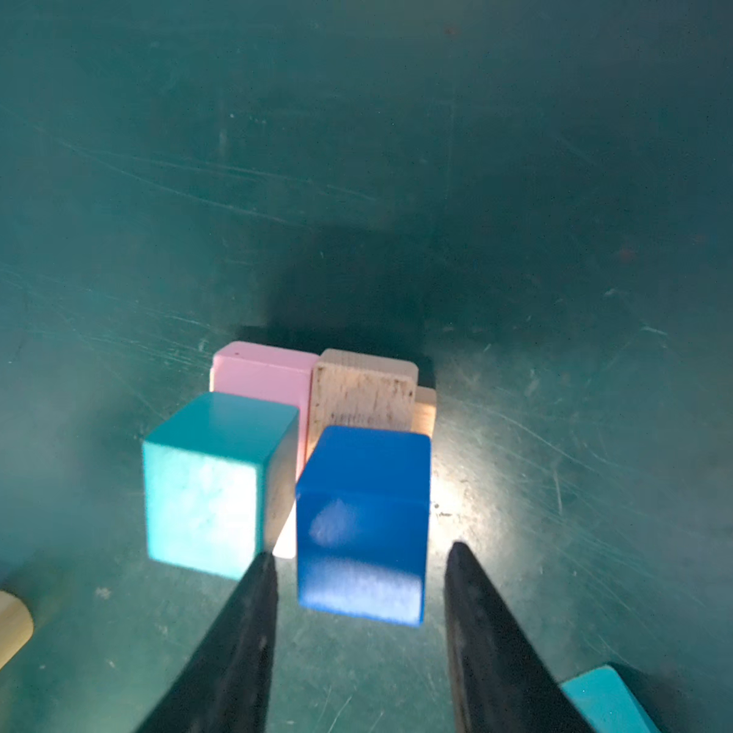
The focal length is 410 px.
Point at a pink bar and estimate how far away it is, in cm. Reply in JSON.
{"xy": [262, 372], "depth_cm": 11.6}
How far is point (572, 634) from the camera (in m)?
0.151
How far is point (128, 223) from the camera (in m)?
0.144
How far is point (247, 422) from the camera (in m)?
0.105
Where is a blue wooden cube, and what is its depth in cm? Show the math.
Pixel: (364, 487)
Edge pixels: (296, 520), (427, 529)
Size in the image = sqrt((427 - 296)^2 + (529 - 520)^2) = 131 px
Actual size: about 2.8 cm
Distance = focal length * actual size / size in the image = 410 * 2.8 / 131 = 8.8 cm
